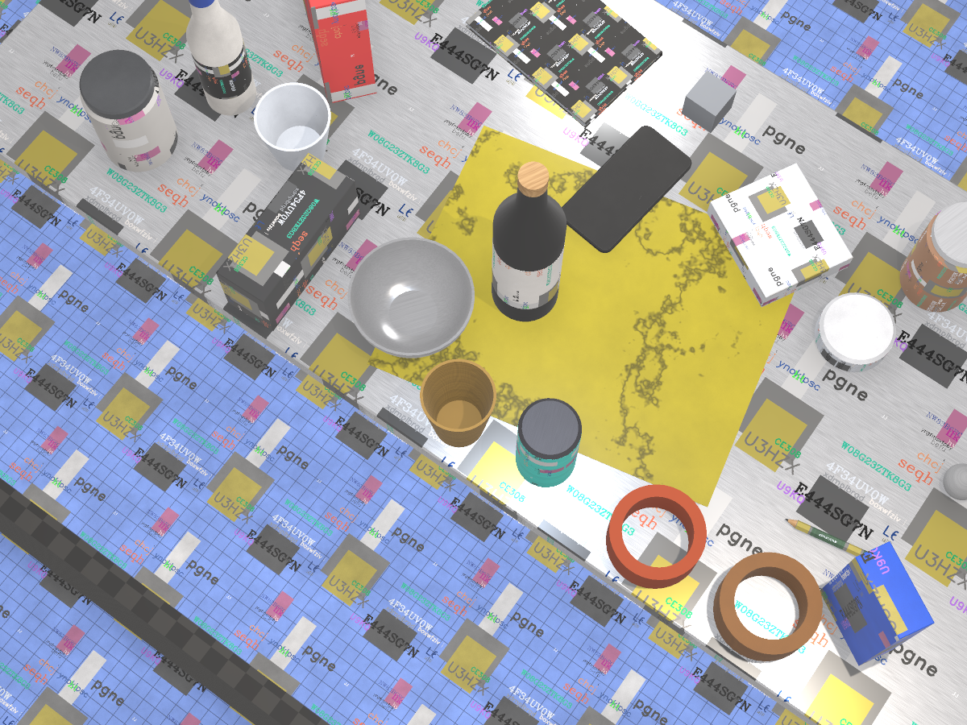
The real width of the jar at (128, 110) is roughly 0.08 metres.
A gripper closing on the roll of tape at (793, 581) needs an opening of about 0.11 metres.
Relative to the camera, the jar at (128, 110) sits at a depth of 1.74 metres.
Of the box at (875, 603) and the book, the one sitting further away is the book.
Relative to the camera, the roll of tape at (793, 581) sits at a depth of 1.69 metres.
